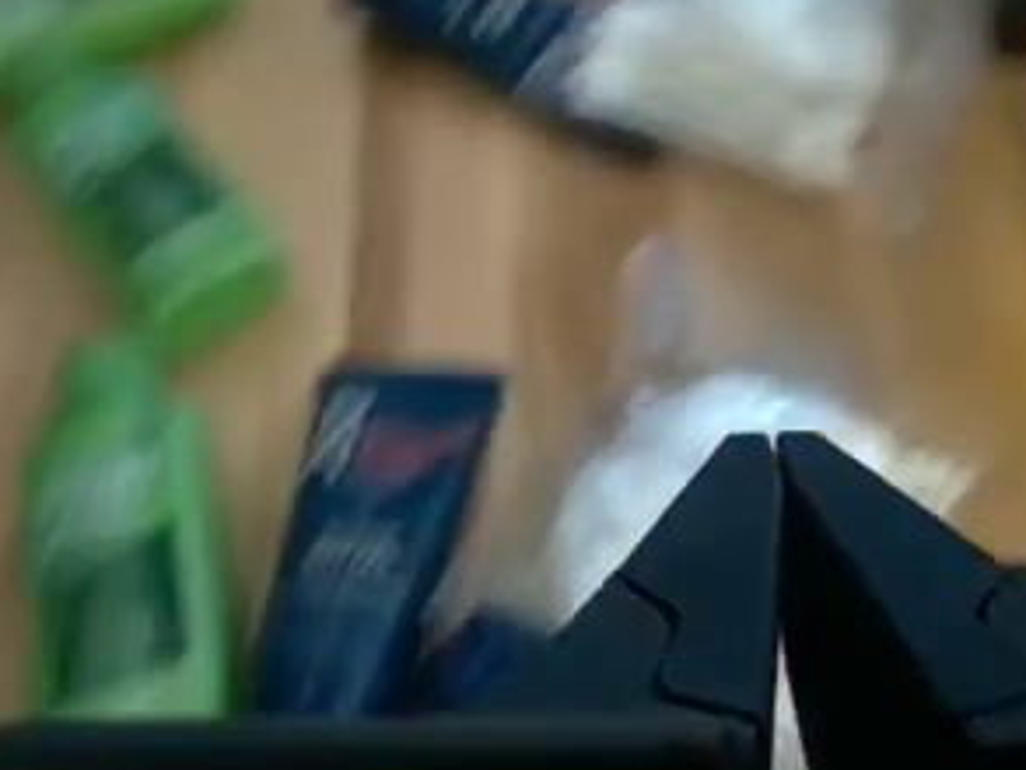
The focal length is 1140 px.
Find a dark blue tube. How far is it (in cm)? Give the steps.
Location: (404, 421)
Edge pixels: (290, 521), (446, 560)
Apparent size = √((446 − 290)² + (560 − 521)²) = 161 px
Real size ≈ 3.4 cm
Distance = focal length × real size / apparent size = 1140 × 3.4 / 161 = 24.1 cm
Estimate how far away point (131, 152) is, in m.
0.282
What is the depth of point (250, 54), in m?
0.331
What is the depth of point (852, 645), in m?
0.075
